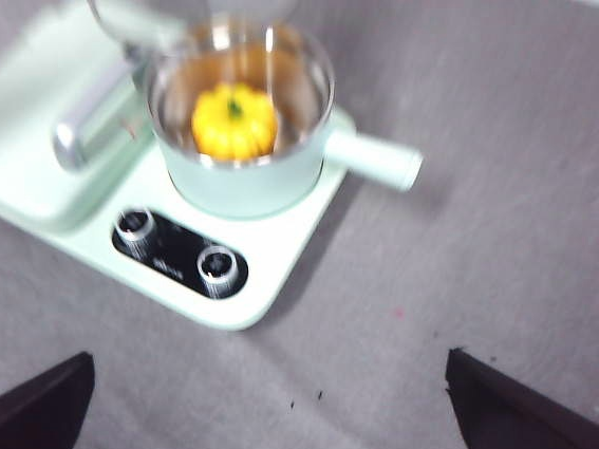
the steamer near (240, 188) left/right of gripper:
Left
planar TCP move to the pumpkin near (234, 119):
Left: 3.2 centimetres, then up: 2.8 centimetres
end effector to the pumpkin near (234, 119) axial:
33.7 centimetres
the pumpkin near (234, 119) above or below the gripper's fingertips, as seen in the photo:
Above
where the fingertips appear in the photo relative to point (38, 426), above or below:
Above
